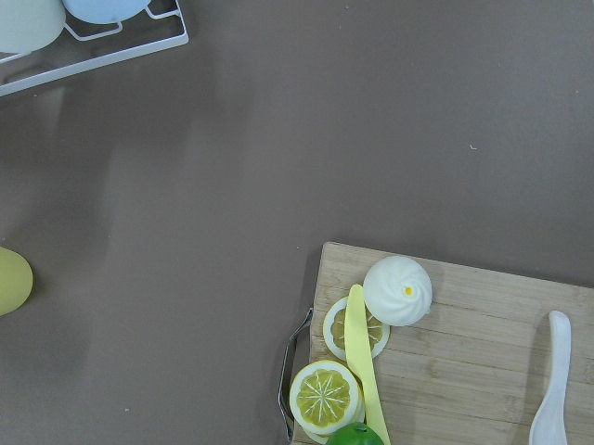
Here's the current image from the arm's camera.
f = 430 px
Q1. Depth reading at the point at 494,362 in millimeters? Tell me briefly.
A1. 385 mm.

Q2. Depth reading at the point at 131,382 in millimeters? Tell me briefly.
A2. 378 mm.

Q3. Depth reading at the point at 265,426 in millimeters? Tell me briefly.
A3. 380 mm.

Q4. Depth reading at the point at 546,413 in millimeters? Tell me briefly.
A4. 372 mm.

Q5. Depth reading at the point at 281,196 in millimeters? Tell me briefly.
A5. 410 mm.

